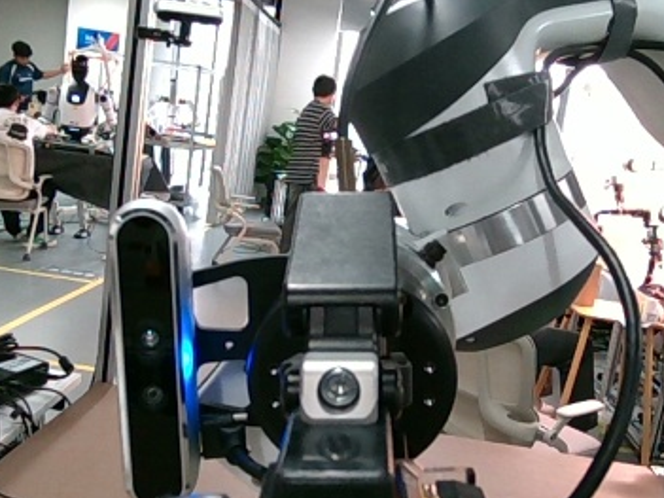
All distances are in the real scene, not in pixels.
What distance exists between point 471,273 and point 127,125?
1.170 metres

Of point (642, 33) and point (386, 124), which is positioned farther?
point (642, 33)

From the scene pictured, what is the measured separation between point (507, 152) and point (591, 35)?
0.122 m

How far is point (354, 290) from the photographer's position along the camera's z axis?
17.5cm

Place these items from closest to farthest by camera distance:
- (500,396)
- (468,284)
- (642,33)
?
1. (468,284)
2. (642,33)
3. (500,396)

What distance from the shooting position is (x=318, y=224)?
0.206 meters

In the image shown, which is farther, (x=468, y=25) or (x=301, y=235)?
(x=468, y=25)

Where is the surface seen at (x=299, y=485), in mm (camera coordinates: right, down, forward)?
(-6, 43, 132)

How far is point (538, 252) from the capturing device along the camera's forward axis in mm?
372

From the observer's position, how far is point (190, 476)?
0.780ft

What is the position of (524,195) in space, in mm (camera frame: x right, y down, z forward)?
(99, -27, 373)

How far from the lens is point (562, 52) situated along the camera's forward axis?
434 mm

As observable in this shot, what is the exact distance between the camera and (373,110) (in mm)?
380

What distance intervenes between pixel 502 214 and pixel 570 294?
57 mm

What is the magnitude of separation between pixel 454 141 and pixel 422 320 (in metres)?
0.167

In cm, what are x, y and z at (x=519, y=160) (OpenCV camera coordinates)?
(9.7, -4.6, 37.5)

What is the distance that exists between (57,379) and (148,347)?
136.0cm

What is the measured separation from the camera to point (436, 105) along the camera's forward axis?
1.231 ft

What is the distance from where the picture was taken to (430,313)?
234mm

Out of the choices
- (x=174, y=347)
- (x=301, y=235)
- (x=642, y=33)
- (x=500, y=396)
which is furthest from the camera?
(x=500, y=396)

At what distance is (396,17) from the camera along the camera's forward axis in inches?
15.31
